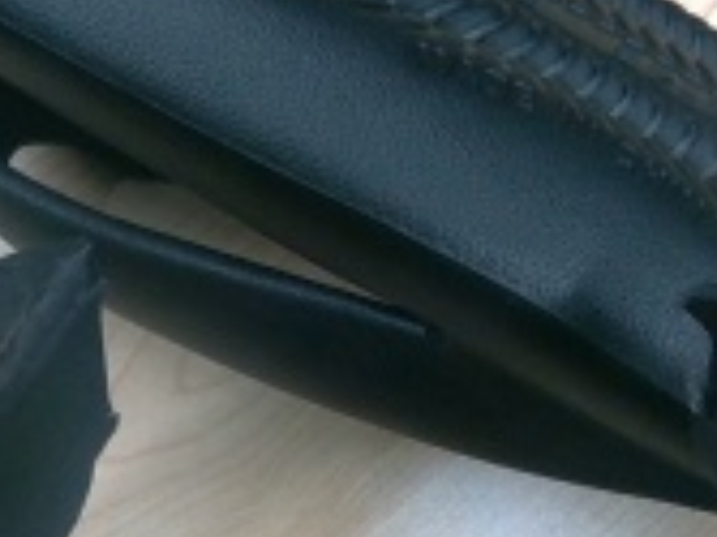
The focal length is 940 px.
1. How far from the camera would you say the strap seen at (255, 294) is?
139 mm
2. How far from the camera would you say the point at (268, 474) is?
186 mm
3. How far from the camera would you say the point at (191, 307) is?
146 mm
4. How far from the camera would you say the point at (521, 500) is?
191 mm
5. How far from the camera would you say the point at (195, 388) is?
188 mm
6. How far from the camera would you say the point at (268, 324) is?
142 mm
